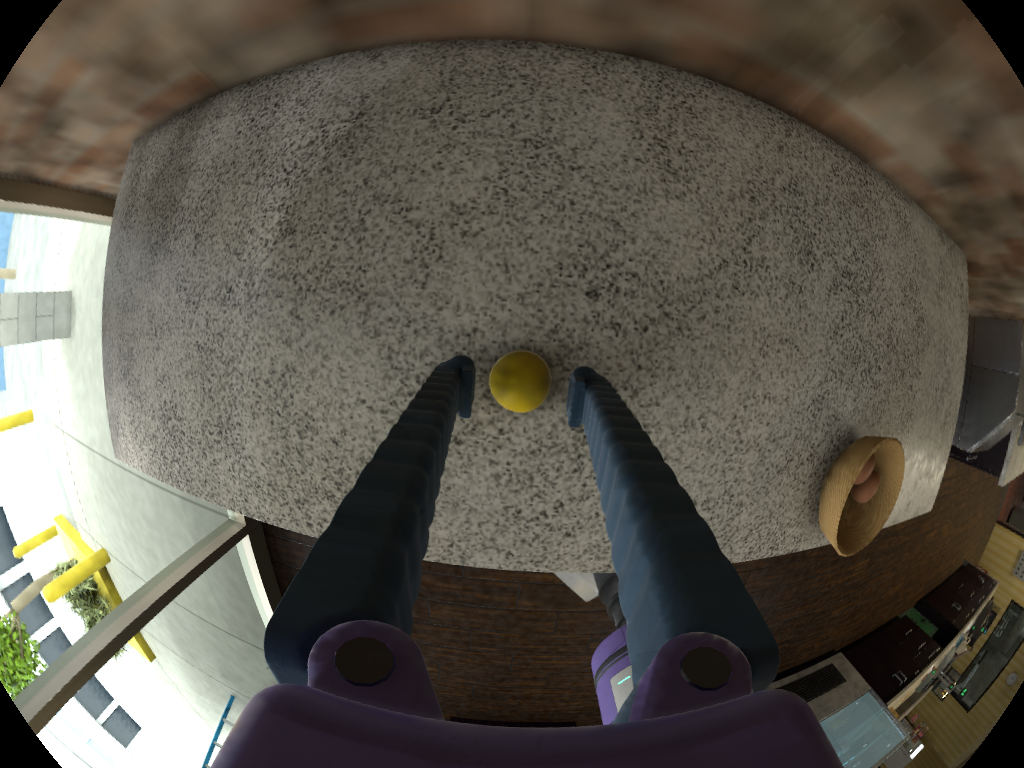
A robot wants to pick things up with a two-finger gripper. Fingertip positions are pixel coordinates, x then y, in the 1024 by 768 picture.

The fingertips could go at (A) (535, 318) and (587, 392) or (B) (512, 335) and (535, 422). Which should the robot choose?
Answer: B

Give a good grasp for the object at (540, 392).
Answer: [[479, 382], [560, 377]]

